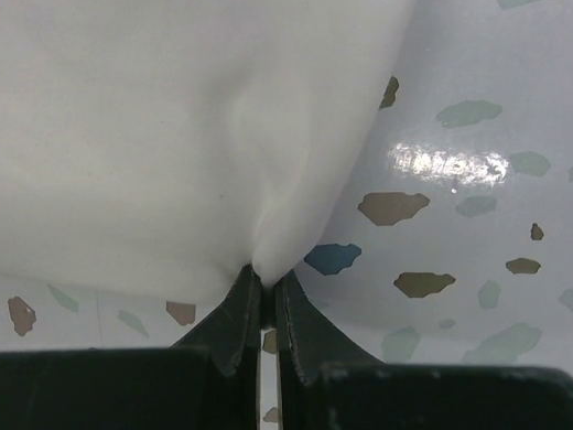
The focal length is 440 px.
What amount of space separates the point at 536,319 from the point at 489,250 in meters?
0.03

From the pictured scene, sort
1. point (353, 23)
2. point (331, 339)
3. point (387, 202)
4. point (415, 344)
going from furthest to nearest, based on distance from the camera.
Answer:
point (415, 344), point (387, 202), point (353, 23), point (331, 339)

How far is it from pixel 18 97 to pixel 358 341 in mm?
141

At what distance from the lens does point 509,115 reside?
0.398ft

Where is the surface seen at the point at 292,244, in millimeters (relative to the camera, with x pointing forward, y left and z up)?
(140, -2, -9)

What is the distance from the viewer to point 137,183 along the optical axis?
0.14m

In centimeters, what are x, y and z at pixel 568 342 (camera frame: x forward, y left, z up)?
(15.1, -9.8, -4.4)

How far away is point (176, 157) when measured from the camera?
133 millimetres

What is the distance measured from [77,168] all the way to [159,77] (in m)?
0.04

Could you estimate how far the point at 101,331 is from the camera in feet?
0.57

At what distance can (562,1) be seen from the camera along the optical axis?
0.357 ft

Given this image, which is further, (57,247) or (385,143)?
(57,247)

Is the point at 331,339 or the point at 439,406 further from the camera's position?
the point at 331,339

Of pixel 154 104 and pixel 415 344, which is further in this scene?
pixel 415 344

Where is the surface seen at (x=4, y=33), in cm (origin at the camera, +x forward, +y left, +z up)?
(12.5, 8.3, 5.3)

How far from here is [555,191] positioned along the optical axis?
0.13 metres

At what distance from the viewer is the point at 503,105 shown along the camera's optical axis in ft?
0.40

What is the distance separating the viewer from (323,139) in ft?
0.42

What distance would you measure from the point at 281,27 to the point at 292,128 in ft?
0.09

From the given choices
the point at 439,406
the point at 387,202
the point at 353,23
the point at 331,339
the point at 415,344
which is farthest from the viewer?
the point at 415,344

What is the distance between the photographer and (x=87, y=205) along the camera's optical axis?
14.0cm

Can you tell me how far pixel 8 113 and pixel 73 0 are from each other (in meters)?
0.04

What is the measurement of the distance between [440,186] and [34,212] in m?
0.13
